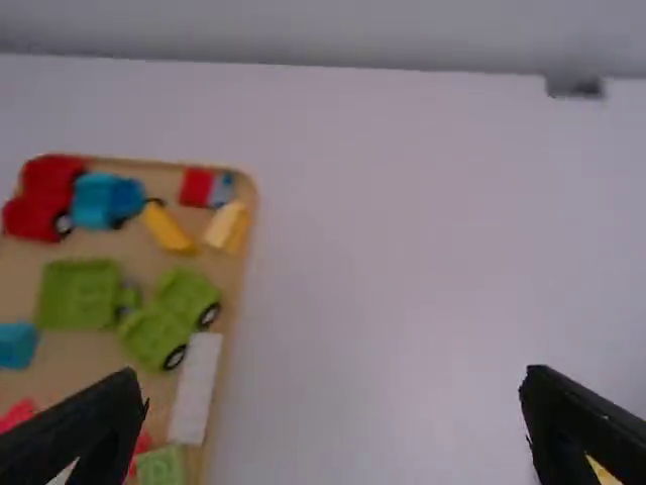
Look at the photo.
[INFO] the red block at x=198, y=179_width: 29mm.
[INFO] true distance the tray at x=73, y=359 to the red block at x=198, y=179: 212mm.
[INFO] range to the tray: 376mm.
